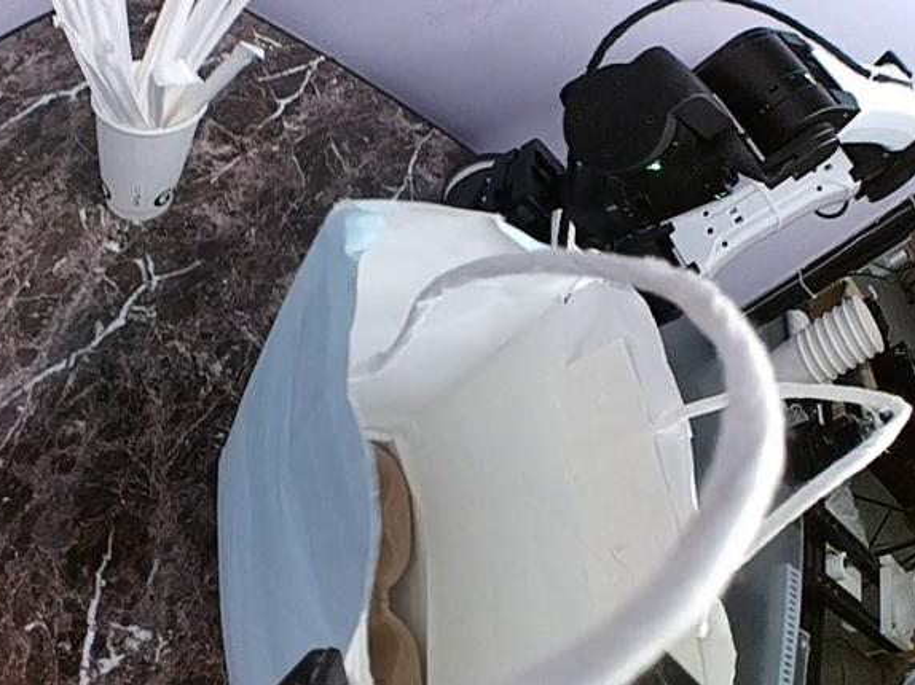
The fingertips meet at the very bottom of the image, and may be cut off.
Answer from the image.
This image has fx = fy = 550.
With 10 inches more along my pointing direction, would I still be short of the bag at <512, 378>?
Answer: no
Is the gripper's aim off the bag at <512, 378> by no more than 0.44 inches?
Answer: no
